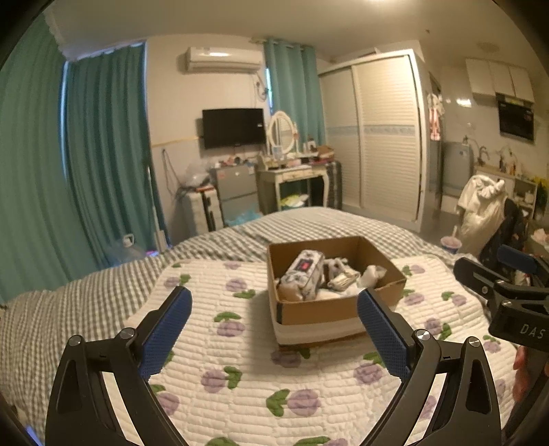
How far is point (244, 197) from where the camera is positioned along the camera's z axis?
2.05 metres

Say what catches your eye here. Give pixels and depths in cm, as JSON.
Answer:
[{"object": "floral soft pack", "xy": [304, 278], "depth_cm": 33.1}, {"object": "cardboard box", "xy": [326, 310], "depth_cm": 27.3}]

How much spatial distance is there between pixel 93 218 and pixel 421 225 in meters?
3.48

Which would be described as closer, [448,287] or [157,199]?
[448,287]

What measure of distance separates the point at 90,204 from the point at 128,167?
1.792 feet

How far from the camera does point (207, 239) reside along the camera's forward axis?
662 millimetres

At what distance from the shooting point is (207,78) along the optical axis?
1.79 metres

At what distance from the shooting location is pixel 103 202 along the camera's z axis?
1.60 meters

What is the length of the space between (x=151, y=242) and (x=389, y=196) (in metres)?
2.71

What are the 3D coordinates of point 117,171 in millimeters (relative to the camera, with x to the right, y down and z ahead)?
(-1503, -576, 1598)

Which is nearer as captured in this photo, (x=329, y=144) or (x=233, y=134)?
(x=233, y=134)

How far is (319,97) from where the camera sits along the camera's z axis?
2520mm

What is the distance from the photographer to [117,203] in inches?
67.03

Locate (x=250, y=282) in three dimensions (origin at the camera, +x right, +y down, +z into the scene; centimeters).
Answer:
(-4.8, 11.8, 47.7)

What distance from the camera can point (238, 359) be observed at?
0.970 ft

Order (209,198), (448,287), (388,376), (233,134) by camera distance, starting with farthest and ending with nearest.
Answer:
(233,134)
(209,198)
(448,287)
(388,376)

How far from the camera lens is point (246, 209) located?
2.09m

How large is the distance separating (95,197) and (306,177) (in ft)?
7.44
